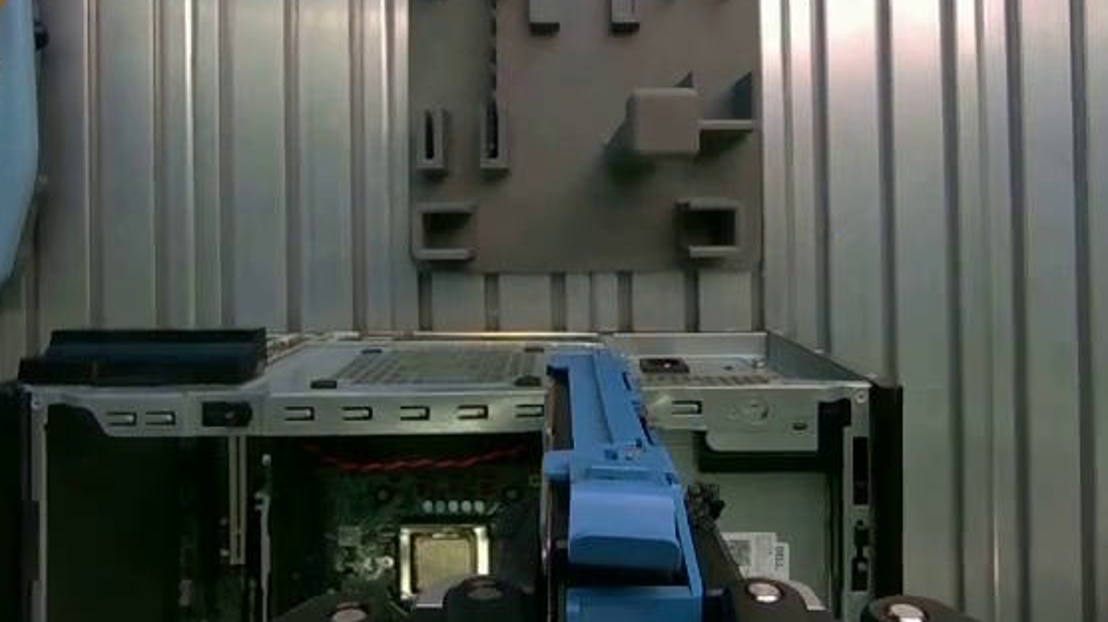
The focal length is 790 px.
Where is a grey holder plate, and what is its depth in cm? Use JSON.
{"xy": [584, 38], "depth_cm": 46.2}
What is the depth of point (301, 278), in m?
0.47
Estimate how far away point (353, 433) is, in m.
0.30
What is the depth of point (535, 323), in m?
0.47
